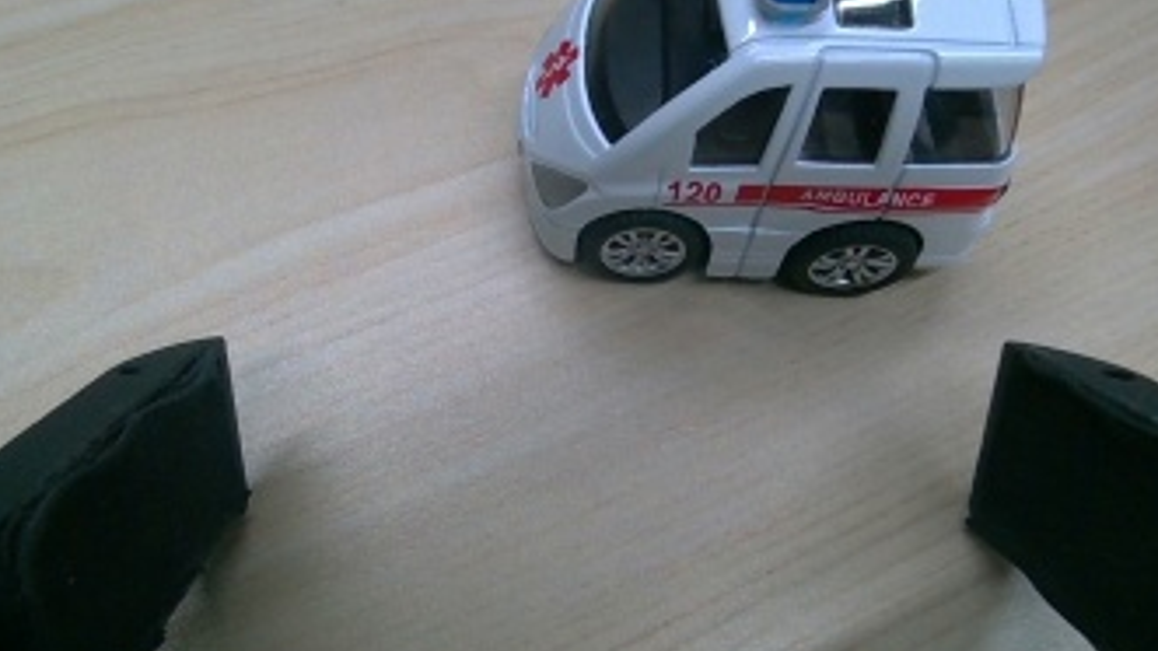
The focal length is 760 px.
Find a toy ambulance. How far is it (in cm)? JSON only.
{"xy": [788, 99], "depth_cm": 8.2}
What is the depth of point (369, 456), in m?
0.10
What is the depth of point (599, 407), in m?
0.10
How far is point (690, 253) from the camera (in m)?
0.10
